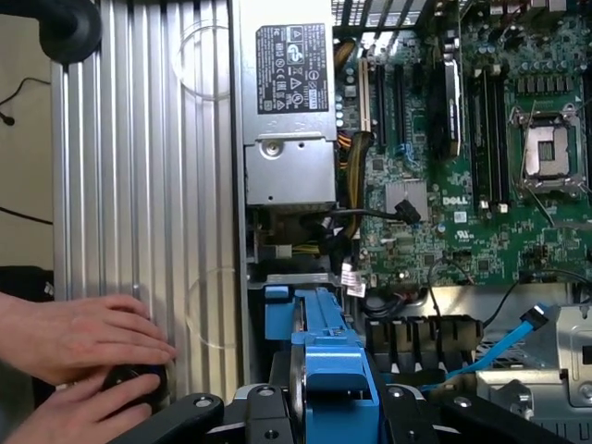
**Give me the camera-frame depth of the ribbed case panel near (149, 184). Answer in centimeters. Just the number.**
43.6

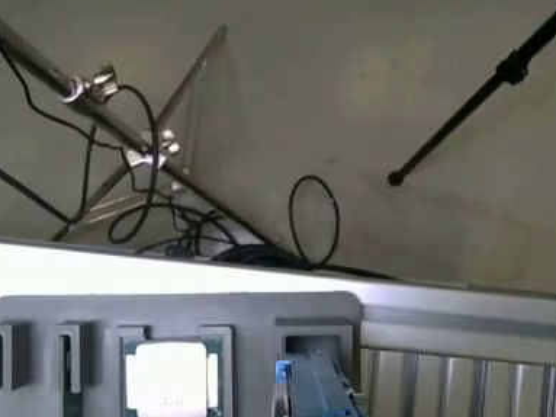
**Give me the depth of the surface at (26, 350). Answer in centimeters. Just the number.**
30.7

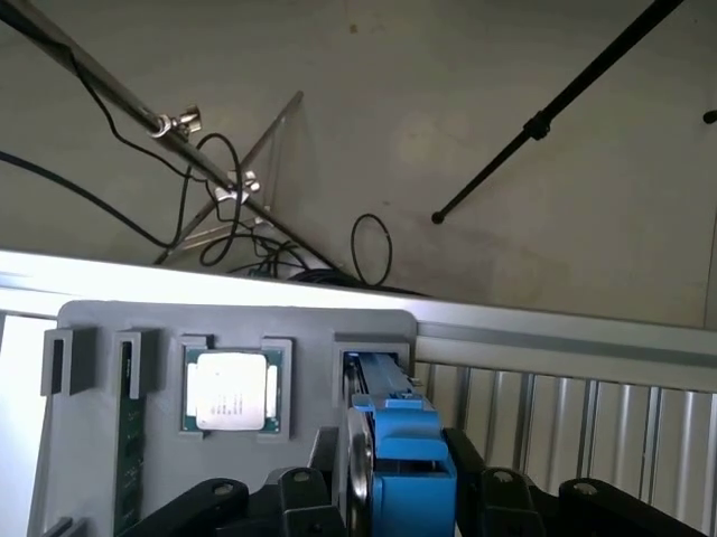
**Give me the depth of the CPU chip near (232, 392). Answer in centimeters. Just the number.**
24.0

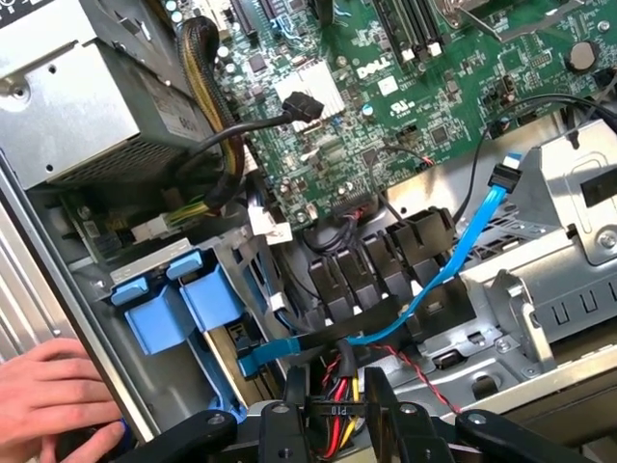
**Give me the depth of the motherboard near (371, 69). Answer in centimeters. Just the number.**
30.6

